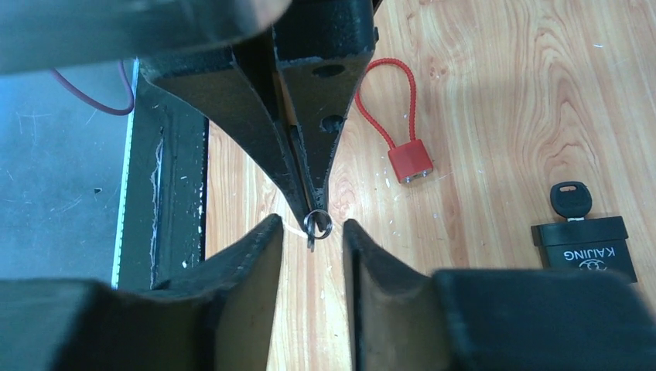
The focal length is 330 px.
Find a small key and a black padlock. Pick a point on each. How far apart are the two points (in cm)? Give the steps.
Small key: pixel (570, 197), depth ≈ 25.5 cm
Black padlock: pixel (582, 243), depth ≈ 24.0 cm
Offset across the image ≈ 3.3 cm
Depth offset = 25.5 - 24.0 = 1.5 cm
Straight-line distance = √(offset across the image² + depth offset²) = √(3.3² + 1.5²) = 3.6 cm
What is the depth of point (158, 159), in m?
0.423
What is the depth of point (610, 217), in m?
0.239
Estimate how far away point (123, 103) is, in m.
0.474
